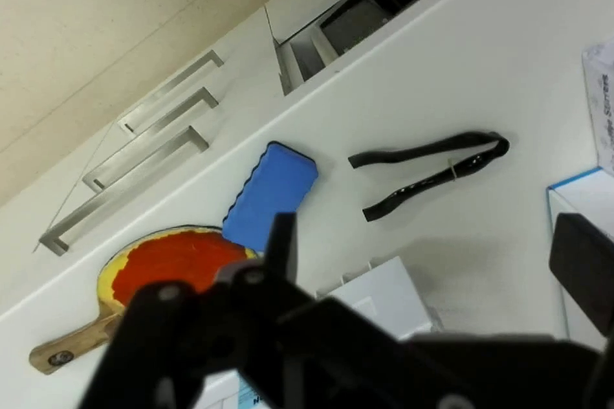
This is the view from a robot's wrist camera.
**Rotating the picture 90 degrees counterclockwise, which would sit farther left, the red paddle or the blue sponge?**
the blue sponge

**If this image were a map with north pointing down, which of the blue sponge or the red paddle would lie further north?**
the red paddle

**Answer true or false: the red paddle is to the right of the blue sponge.**
false

**A person stands opposite the camera, facing it. Is 'reach left from the red paddle' the right advice for getting the blue sponge?**
yes

